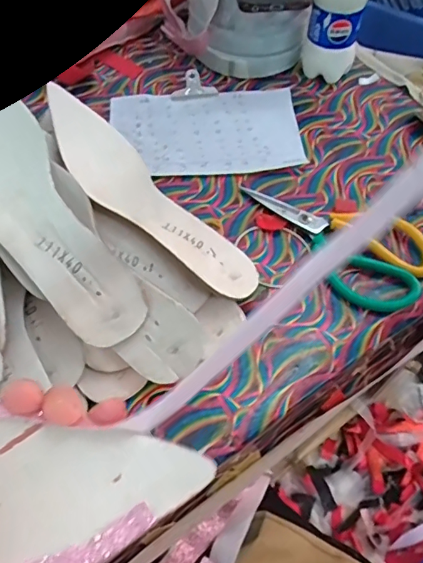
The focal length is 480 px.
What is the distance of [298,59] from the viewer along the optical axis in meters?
0.591

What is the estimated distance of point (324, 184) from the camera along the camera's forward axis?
0.500 metres

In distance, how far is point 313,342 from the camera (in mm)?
402

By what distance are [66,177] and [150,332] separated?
148mm

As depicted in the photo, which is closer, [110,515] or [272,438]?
[110,515]

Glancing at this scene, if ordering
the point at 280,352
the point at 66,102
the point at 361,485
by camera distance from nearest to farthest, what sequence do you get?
1. the point at 280,352
2. the point at 66,102
3. the point at 361,485

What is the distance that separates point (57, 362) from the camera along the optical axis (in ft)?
1.214

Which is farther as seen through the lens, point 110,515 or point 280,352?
point 280,352

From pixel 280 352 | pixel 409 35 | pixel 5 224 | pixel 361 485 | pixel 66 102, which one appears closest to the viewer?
pixel 5 224

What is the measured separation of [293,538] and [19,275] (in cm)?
32.4

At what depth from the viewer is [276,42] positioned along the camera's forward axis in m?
0.565

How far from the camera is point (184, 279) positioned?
40.2 cm

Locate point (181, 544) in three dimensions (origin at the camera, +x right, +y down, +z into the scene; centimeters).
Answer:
(-2.6, 22.9, 43.2)

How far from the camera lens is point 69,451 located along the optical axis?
21.3cm

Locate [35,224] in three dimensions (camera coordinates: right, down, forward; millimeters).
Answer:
(-130, -43, 361)

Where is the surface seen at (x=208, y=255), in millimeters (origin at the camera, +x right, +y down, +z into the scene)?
(-2, -22, 407)

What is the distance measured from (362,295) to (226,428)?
0.541 feet

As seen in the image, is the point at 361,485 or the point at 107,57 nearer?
the point at 107,57

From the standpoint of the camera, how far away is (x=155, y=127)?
1.756 ft

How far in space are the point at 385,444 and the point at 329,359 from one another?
71.0 centimetres

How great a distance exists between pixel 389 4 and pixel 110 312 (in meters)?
0.825

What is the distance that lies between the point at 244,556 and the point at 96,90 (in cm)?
51.5

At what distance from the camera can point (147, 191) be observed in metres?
0.437
